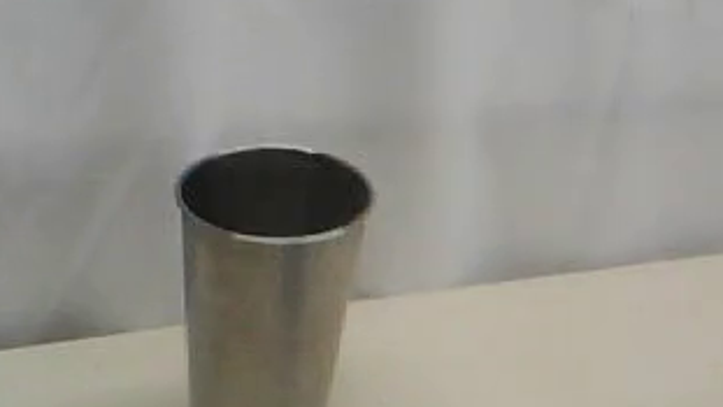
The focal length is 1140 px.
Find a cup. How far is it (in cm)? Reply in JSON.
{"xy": [273, 212], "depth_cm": 56.0}
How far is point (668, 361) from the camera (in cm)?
67.0
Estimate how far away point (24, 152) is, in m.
0.586
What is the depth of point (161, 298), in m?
0.647
